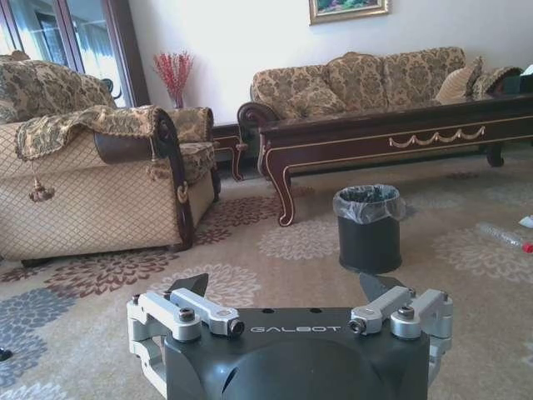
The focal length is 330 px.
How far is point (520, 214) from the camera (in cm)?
148.2
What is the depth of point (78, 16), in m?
3.023
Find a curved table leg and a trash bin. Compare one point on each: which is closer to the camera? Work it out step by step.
Curved table leg: pixel (495, 158), depth ≈ 231.5 cm
Trash bin: pixel (371, 210), depth ≈ 107.6 cm
Compare the depths: 107.6 < 231.5
Answer: trash bin
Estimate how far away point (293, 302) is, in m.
1.055
